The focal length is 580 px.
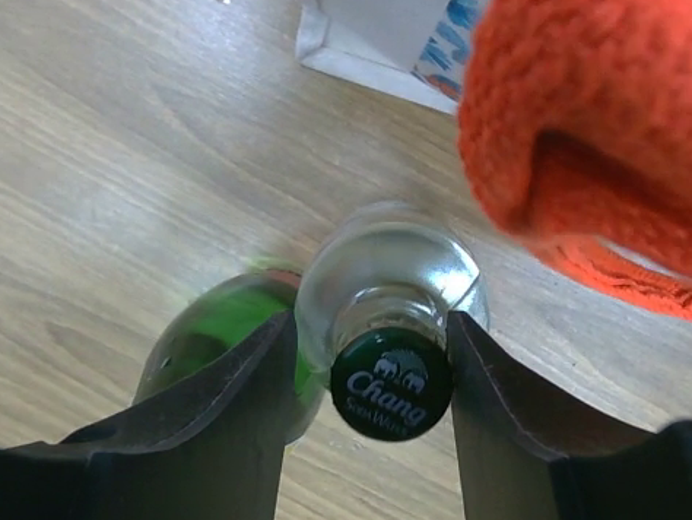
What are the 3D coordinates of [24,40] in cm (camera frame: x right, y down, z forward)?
(-15.7, -10.7, 28.8)

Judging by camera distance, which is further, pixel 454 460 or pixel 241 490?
pixel 454 460

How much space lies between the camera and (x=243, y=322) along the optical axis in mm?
206

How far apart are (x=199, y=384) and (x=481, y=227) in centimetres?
20.9

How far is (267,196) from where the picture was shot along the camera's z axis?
0.29 meters

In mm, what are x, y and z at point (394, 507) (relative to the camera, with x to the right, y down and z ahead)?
(27, 134, 311)

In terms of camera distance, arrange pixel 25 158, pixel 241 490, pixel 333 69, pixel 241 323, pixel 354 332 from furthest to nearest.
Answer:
pixel 25 158
pixel 333 69
pixel 241 323
pixel 354 332
pixel 241 490

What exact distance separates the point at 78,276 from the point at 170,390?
23.5 centimetres

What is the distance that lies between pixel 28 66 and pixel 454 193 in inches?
8.61

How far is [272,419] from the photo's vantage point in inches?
4.77

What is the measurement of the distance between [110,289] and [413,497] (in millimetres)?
194

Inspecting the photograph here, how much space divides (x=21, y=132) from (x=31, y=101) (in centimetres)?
1.6

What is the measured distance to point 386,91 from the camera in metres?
0.27

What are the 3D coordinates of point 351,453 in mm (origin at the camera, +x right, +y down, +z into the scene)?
(3, 103, 308)

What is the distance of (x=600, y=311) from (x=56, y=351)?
28.5cm

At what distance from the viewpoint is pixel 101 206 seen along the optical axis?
0.979ft

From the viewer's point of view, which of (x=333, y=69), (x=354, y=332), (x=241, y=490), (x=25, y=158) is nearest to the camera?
(x=241, y=490)

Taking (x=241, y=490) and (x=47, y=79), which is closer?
(x=241, y=490)

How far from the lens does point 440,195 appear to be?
28.3cm

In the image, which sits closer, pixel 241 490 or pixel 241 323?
pixel 241 490

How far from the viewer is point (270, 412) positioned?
120 mm

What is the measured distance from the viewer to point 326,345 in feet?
0.54

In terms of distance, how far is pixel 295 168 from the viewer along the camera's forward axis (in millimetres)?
287
